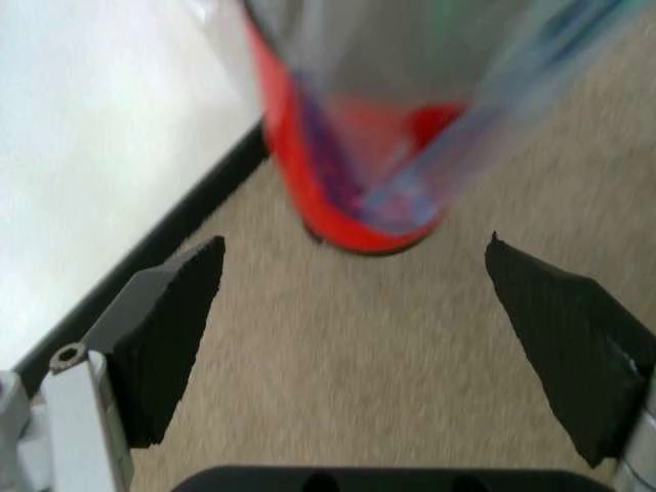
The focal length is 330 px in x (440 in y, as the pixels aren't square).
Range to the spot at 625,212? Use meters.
Approximately 0.363 meters.
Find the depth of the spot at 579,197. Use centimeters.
The spot at 579,197 sits about 38.1 centimeters away.
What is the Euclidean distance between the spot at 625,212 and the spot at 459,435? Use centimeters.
Roughly 26.0 centimeters.
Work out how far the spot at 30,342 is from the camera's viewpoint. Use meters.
0.459 meters, roughly.
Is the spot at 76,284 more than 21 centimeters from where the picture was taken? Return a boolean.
True
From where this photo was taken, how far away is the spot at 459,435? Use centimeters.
Maybe 32.6 centimeters.
